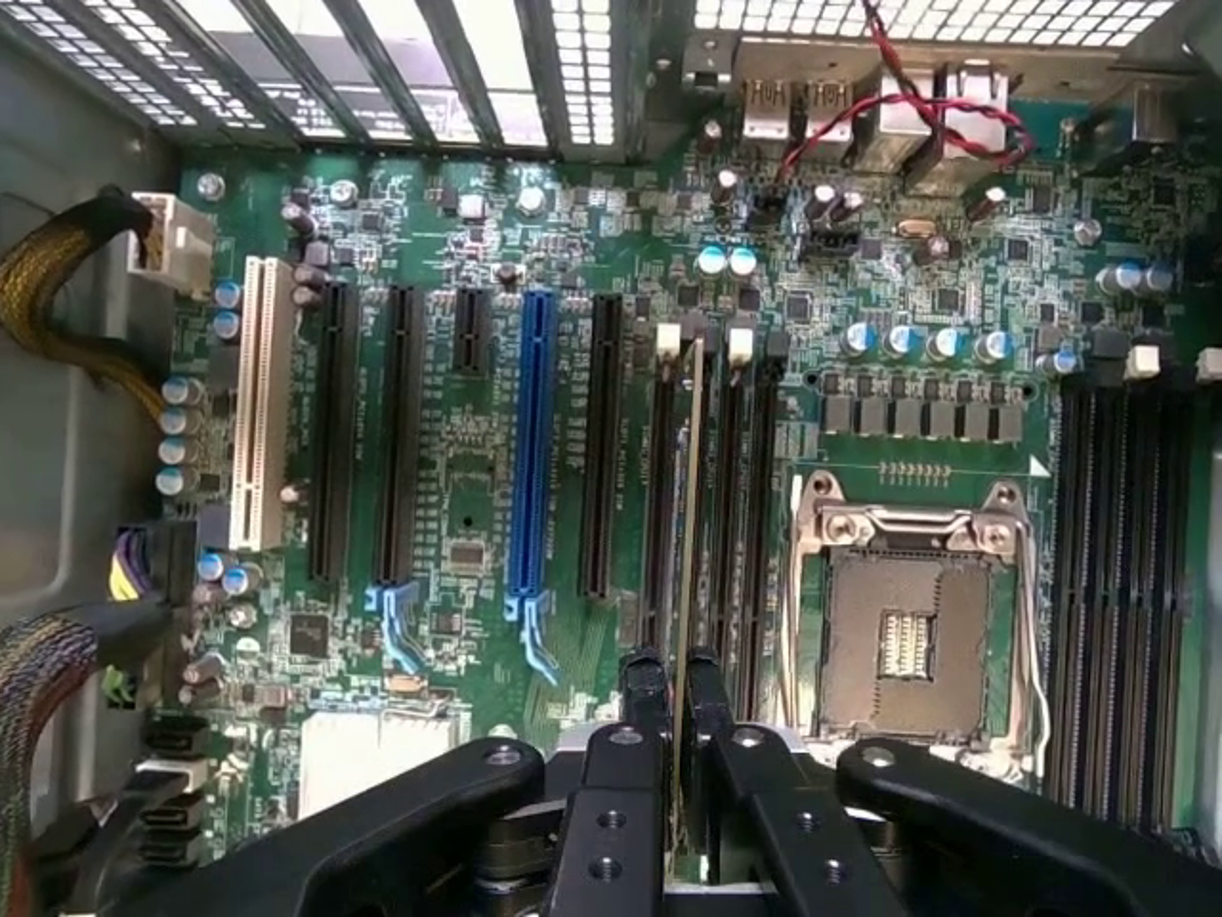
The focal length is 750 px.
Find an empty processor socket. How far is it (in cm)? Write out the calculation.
Position in the image: (915, 640)
Edge pixels: (827, 642), (983, 650)
Size in pixels = √((983 - 827)² + (650 - 642)²) = 156 px
Actual size ≈ 4.8 cm
Depth = focal length × actual size / size in pixels = 750 × 4.8 / 156 = 23.1 cm
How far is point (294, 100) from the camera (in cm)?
20.3
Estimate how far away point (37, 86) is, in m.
0.18
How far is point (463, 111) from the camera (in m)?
0.21
